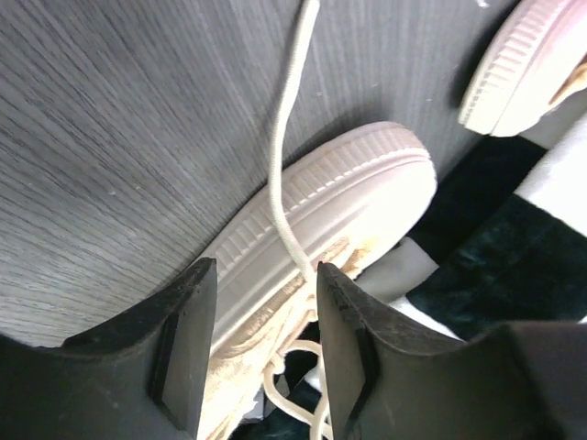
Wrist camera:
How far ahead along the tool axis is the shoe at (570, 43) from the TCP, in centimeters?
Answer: 14.1 cm.
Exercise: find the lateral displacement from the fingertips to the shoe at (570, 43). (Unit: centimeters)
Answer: 17.4 cm to the right.
